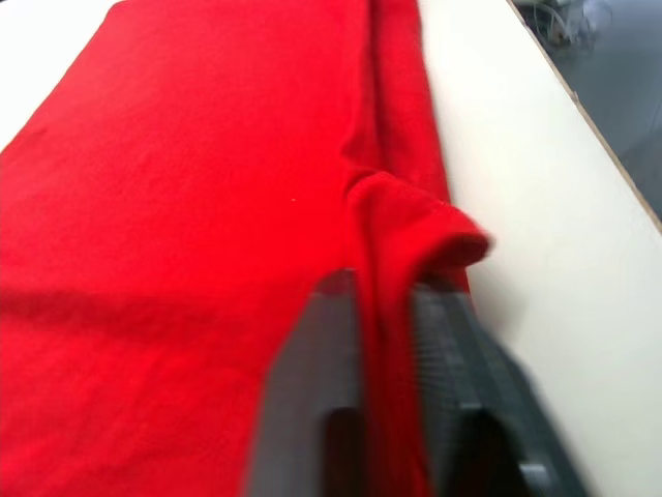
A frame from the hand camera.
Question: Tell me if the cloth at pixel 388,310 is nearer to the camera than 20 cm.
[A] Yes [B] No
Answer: [A]

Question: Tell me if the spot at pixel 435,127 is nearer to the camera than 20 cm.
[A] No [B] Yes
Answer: [B]

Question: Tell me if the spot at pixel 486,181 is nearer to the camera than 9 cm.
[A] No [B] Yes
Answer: [A]

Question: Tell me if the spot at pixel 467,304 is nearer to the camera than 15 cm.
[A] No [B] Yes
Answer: [B]

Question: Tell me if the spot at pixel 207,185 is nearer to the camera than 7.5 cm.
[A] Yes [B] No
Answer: [B]

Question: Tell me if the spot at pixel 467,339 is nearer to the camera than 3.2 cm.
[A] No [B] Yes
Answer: [A]

